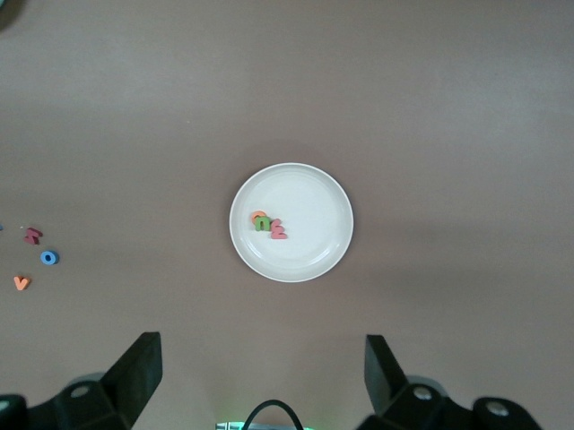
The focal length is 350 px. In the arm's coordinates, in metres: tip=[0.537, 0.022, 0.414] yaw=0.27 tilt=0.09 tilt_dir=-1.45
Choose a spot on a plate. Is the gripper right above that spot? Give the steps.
Plate: pixel (296, 193)
Spot straight below the gripper: (283, 201)
Offset right in the image ≈ 0.021 m
Offset up in the image ≈ 0.014 m
Image right, in the arm's axes = (cos(yaw), sin(yaw)) = (cos(0.27), sin(0.27)) = (0.964, 0.267)
Image up, in the arm's axes = (-sin(yaw), cos(yaw)) = (-0.267, 0.964)
Move = offset right * image right + offset up * image up = 0.021 * (0.964, 0.267) + 0.014 * (-0.267, 0.964) = (0.017, 0.019) m
Target = tip + move = (0.537, 0.022) + (0.017, 0.019) = (0.554, 0.041) m
Distance to move = sqrt(0.017^2 + 0.019^2) = 0.025 m
Lined up (within 0.02 m)? 0.025 >= 0.02, so no
